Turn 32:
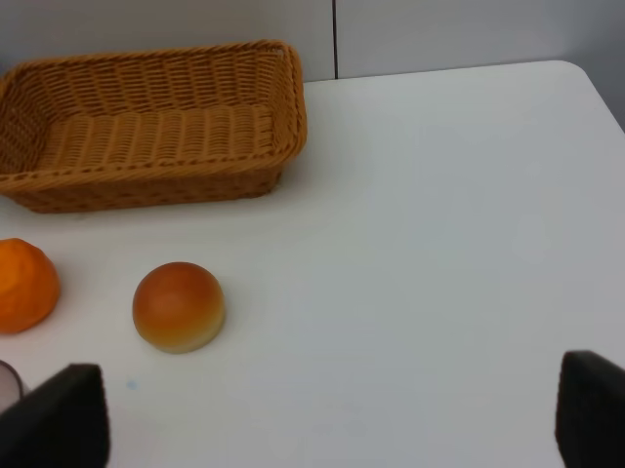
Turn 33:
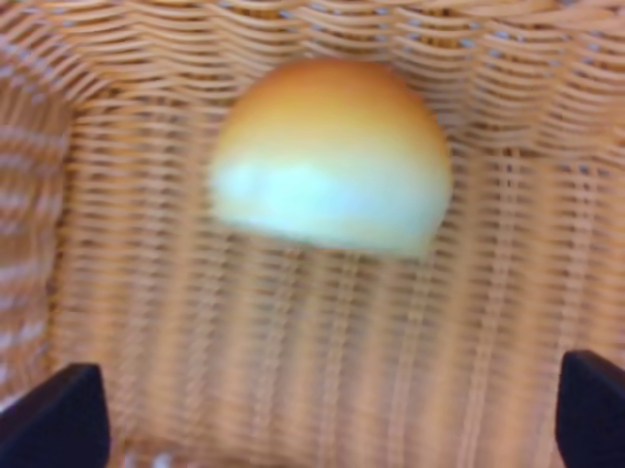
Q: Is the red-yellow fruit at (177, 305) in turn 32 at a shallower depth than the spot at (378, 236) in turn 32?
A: Yes.
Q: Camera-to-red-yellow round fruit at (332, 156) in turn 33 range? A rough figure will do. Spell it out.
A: Fifteen centimetres.
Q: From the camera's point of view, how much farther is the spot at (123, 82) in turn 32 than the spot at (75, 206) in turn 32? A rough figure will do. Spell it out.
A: Eight centimetres.
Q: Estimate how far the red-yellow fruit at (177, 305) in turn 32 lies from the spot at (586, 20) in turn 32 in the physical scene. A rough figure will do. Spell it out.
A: Fifty-four centimetres.
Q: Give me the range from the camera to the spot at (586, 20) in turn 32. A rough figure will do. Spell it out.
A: Sixty-four centimetres.
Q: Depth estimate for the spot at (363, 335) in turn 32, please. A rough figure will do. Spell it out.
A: Forty-three centimetres.
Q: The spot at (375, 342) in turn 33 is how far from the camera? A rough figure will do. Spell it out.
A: Twenty-two centimetres.
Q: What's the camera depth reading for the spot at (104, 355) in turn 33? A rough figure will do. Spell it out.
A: Twenty-two centimetres.
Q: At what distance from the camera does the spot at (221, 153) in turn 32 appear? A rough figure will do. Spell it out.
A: Fifty-seven centimetres.
